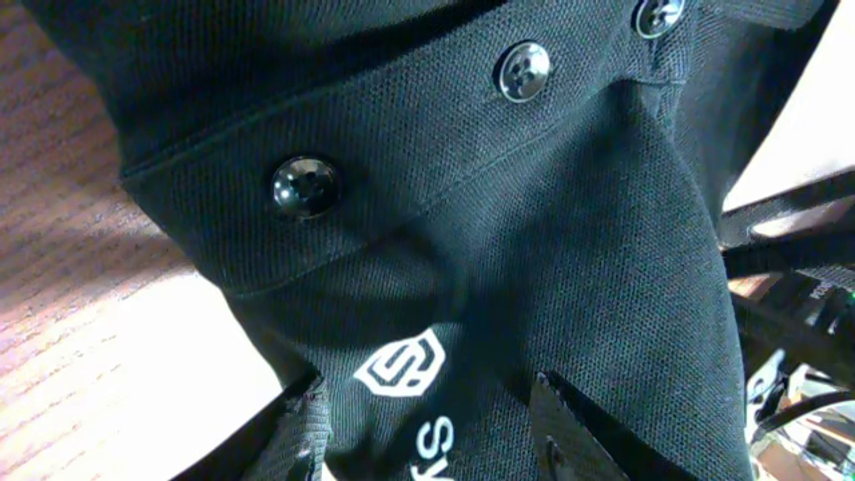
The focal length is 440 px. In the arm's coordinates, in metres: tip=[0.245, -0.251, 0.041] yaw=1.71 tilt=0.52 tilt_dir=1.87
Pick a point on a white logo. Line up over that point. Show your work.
White logo: pixel (398, 364)
Where the gripper would land: (413, 379)
Gap right in the image: about -0.003 m
Gap up in the image: about 0.005 m
Image right, in the arm's axes = (cos(yaw), sin(yaw)) = (cos(1.71), sin(1.71)) = (-0.139, 0.990)
Image up, in the arm's axes = (-sin(yaw), cos(yaw)) = (-0.990, -0.139)
Move = gap right * image right + gap up * image up = -0.003 * (-0.139, 0.990) + 0.005 * (-0.990, -0.139) = (-0.005, -0.004) m
Target = tip + move = (0.245, -0.251) + (-0.005, -0.004) = (0.240, -0.255) m
Distance to move = sqrt((-0.005)^2 + (-0.004)^2) = 0.006 m
Lined up already (within 0.02 m)? 0.006 < 0.02, so yes
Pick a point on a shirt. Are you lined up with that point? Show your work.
Shirt: pixel (535, 241)
Where the gripper would land: (413, 379)
Gap right in the image: about 0.032 m
Gap up in the image: about 0.029 m
Image right, in the arm's axes = (cos(yaw), sin(yaw)) = (cos(1.71), sin(1.71)) = (-0.139, 0.990)
Image up, in the arm's axes = (-sin(yaw), cos(yaw)) = (-0.990, -0.139)
Move = gap right * image right + gap up * image up = 0.032 * (-0.139, 0.990) + 0.029 * (-0.990, -0.139) = (-0.033, 0.028) m
Target = tip + move = (0.245, -0.251) + (-0.033, 0.028) = (0.212, -0.223) m
Distance to move = sqrt((-0.033)^2 + 0.028^2) = 0.043 m
Lined up (within 0.02 m)? 0.043 >= 0.02, so no
